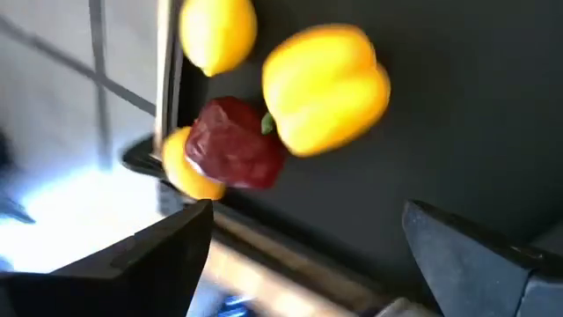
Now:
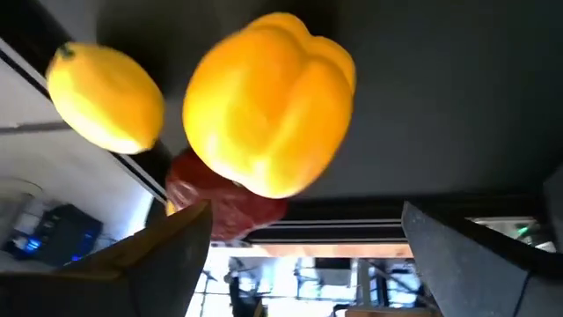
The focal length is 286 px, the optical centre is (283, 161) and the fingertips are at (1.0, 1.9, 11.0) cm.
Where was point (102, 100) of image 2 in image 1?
[224, 19]
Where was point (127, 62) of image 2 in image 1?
[250, 9]
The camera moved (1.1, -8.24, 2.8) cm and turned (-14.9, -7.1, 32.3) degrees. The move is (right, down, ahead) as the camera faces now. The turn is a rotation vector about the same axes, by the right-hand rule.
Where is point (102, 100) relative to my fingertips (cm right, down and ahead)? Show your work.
Match in image 1: (224, 19)
Lens distortion: small
With the camera's turn undone = (224, 19) rotated by (14.9, 7.1, -32.3) degrees = (156, -23)
Shift in y = -23 − 100 = -123 px
Pixels from centre = -23 − 161 = -184 px
Depth = (focal length × move down − pixels from centre × move ahead) ÷ shift = (286 × (-8.24) − (-184) × 2.8) ÷ (-123) = (-2356.64 − (-515.2)) ÷ (-123) = -1841.44 ÷ (-123) = 15.0 cm
Right of the camera = (x − centre x) × depth ÷ focal length = (102 − 283) × 15.0 ÷ 286 = -9.5 cm
Down from the camera = (y − centre y) × depth ÷ focal length = (100 − 161) × 15.0 ÷ 286 = -3.2 cm
Offset = (right, down, depth) − fingertips = (-9.5, -3.2, 15.0) − (1.0, 1.9, 11.0) = (-10.5, -5.1, 4.0) cm
Between the fingers? no
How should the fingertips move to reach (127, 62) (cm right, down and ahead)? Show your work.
Match in image 1: (250, 9)
Lens distortion: small
With the camera's turn undone = (250, 9) rotated by (14.9, 7.1, -32.3) degrees = (171, -53)
Shift in y = -53 − 62 = -115 px
Pixels from centre = -53 − 161 = -214 px
Depth = (focal length × move down − pixels from centre × move ahead) ÷ shift = (286 × (-8.24) − (-214) × 2.8) ÷ (-115) = (-2356.64 − (-599.2)) ÷ (-115) = -1757.44 ÷ (-115) = 15.3 cm
Right of the camera ≈ -8.5 cm
Down from the camera ≈ -5.4 cm
Offset = (right, down, depth) − fingertips = (-8.5, -5.4, 15.3) − (1.0, 1.9, 11.0) = (-9.5, -7.3, 4.3) cm
Between the fingers? no
